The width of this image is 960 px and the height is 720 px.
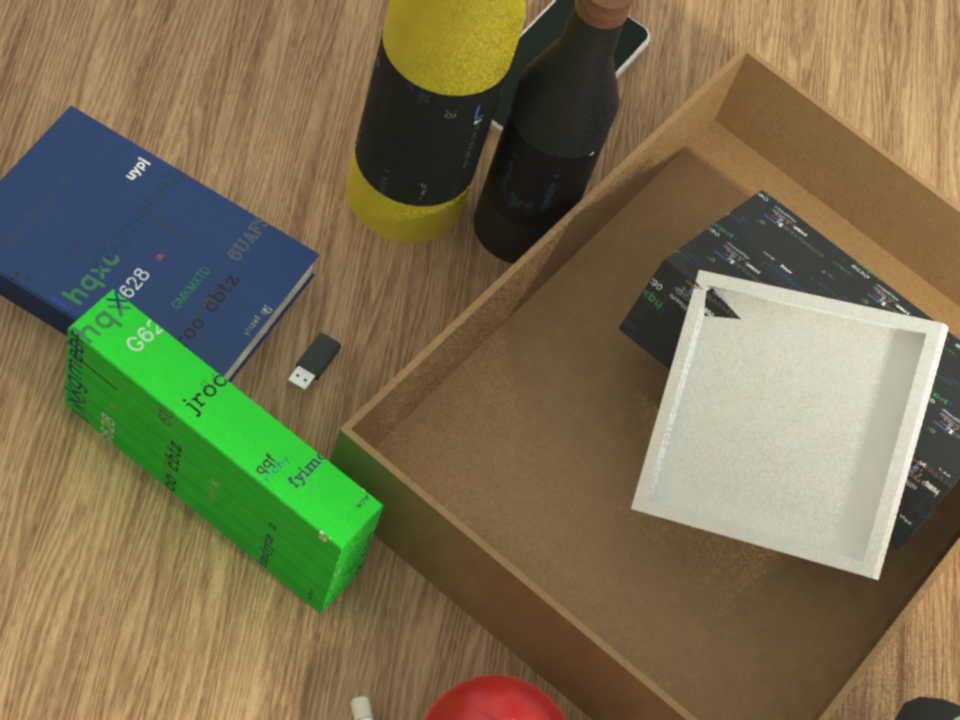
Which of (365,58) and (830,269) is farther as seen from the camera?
(365,58)

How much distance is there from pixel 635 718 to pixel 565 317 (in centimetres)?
27.7

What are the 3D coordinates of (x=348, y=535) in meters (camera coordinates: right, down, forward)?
(-0.069, 0.092, 1.065)

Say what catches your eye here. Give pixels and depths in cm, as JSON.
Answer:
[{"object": "tray", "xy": [791, 422], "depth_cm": 112.1}, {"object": "bottle", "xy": [552, 132], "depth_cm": 116.5}]

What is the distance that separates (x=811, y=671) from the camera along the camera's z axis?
3.843ft

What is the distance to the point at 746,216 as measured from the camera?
1.24 meters

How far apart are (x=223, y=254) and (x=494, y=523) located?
228 mm

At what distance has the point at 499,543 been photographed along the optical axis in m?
1.17

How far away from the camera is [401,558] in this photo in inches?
45.67

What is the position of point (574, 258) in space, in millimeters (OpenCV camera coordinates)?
(60, -64, 1287)

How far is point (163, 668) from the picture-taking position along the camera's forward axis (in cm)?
109.9

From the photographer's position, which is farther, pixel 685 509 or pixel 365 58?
pixel 365 58

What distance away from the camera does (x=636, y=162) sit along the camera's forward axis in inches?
49.44

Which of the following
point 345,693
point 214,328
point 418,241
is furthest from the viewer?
point 418,241

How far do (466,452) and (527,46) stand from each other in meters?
0.31

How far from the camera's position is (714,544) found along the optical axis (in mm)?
1201

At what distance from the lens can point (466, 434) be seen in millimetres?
1206

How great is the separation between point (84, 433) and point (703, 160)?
0.45m
